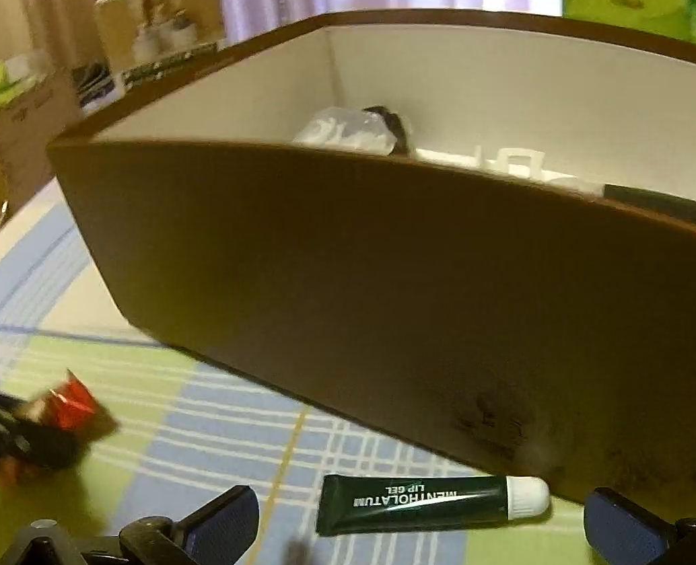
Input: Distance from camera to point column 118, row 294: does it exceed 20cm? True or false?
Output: true
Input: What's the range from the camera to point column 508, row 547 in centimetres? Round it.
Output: 15cm
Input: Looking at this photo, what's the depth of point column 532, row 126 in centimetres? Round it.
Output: 33cm
